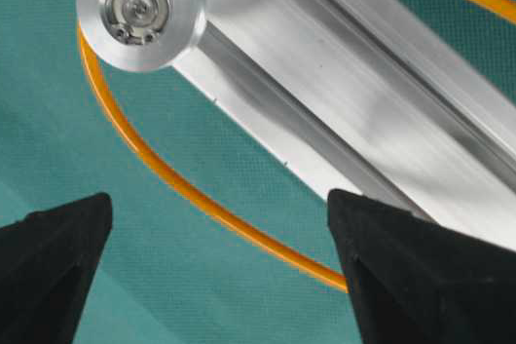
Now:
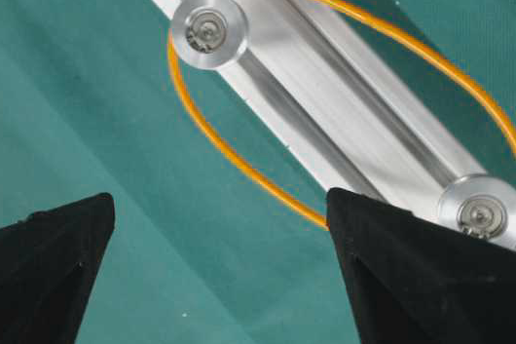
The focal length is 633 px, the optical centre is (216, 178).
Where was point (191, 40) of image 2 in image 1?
[113, 27]
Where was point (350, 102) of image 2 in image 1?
[372, 87]
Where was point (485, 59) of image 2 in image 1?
out of view
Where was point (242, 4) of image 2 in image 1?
out of view
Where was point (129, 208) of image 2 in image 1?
hidden
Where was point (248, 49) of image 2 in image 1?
[211, 24]
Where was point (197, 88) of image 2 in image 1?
[143, 83]
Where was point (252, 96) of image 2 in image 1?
[224, 94]
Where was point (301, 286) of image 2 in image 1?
[322, 339]
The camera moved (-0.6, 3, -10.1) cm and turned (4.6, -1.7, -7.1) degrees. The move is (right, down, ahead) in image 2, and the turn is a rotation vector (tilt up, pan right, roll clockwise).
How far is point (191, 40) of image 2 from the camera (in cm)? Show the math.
Match in image 1: (113, 27)
Lens distortion: small
Corrected for the turn = (113, 27) rotated by (-4.6, 1.7, 7.1) degrees = (150, 70)
Disparity in x = 150 - 191 = -41 px
Pixels from centre = 150 - 216 = -66 px
Depth = (focal length * move right - pixels from centre * move ahead) / disparity = (633 * (-0.6) - (-66) * (-10.1)) / (-41) = (-379.8 - 666.6) / (-41) = -1046.4 / (-41) = 25.5 cm
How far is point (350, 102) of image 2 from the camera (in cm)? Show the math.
Match in image 1: (372, 87)
Lens distortion: small
Corrected for the turn = (372, 87) rotated by (-4.6, 1.7, 7.1) degrees = (398, 159)
Disparity in y = 159 - 102 = 57 px
Pixels from centre = 159 - 178 = -19 px
Depth = (focal length * move down - pixels from centre * move ahead) / disparity = (633 * 3 - (-19) * (-10.1)) / 57 = (1899 - 191.9) / 57 = 1707.1 / 57 = 29.9 cm
